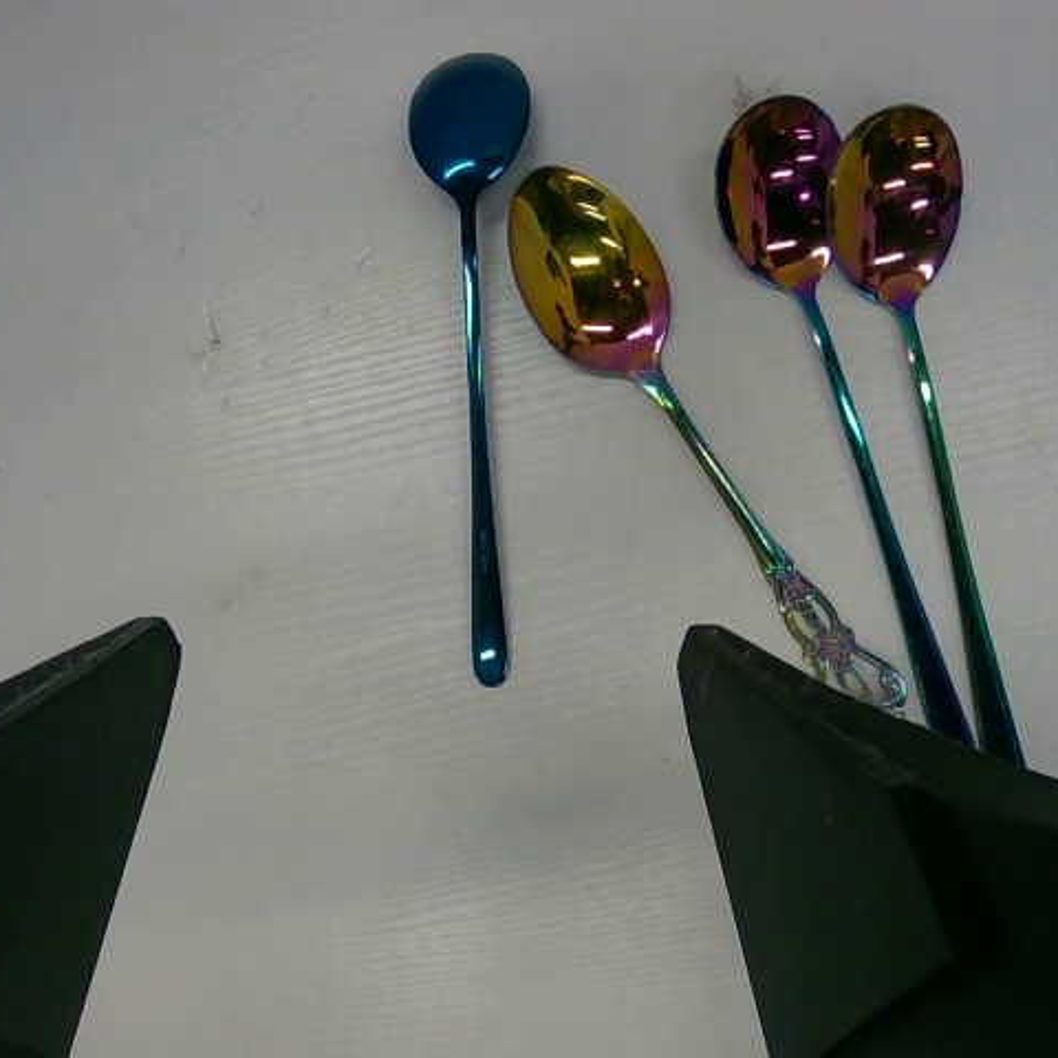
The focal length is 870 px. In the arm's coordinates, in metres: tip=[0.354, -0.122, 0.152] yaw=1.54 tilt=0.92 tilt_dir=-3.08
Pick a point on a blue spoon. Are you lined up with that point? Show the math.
Blue spoon: pixel (470, 111)
Going straight down, the gripper lands at: (495, 606)
Offset right in the picture ≈ -0.007 m
Offset up in the picture ≈ 0.157 m
Picture right, in the arm's axes = (cos(yaw), sin(yaw)) = (cos(1.54), sin(1.54)) = (0.031, 1.000)
Picture up, in the arm's axes = (-sin(yaw), cos(yaw)) = (-1.000, 0.031)
Move = offset right * picture right + offset up * picture up = -0.007 * (0.031, 1.000) + 0.157 * (-1.000, 0.031) = (-0.157, -0.002) m
Goal = tip + move = (0.354, -0.122) + (-0.157, -0.002) = (0.197, -0.124) m
Distance to move = sqrt((-0.157)^2 + (-0.002)^2) = 0.157 m
Lined up (within 0.02 m)? 0.157 >= 0.02, so no
